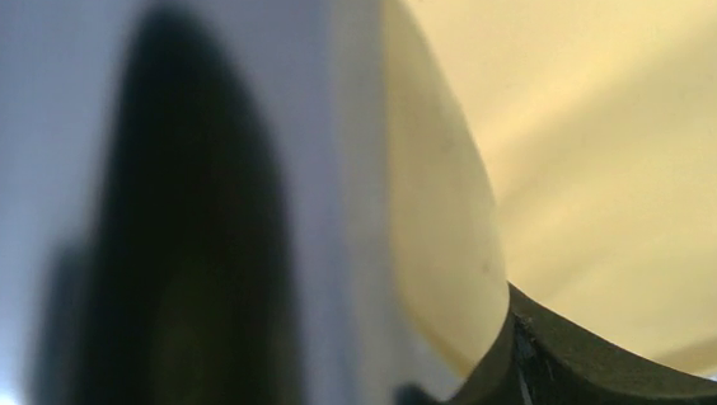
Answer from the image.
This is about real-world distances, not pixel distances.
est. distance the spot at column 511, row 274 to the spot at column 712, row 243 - 7.1cm.
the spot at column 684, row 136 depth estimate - 18.8cm.
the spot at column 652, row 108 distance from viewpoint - 19.1cm.
